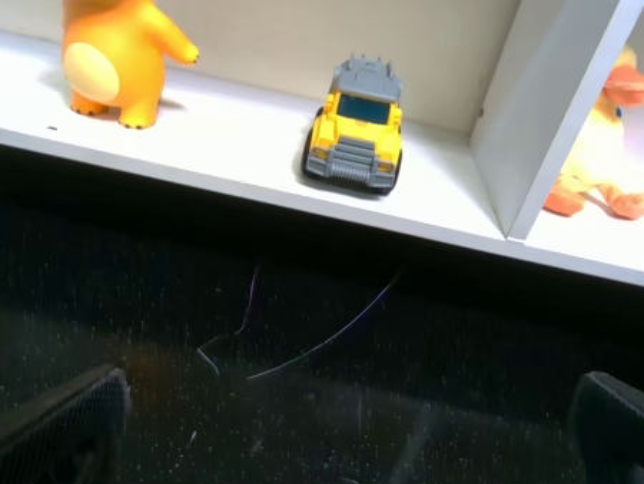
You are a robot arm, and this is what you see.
Which side of the orange toy at (120, 33), right or left, should a spoon go if it must sit between the orange toy at (120, 33) and the soft duck at (597, 152) in the picture?
Answer:
right
If a scanner read the photo column by column starting from the right, which would it reach first: the truck at (352, 149) or the soft duck at (597, 152)?
Answer:
the soft duck
If you swept your eyes up from the bottom edge of the picture, which of the soft duck at (597, 152) or the orange toy at (120, 33) would you come to first?
Answer:
the soft duck
In a horizontally mirrored copy of this shot, the truck at (352, 149) sits on which side of the orange toy at (120, 33), right or left?
Answer:
left
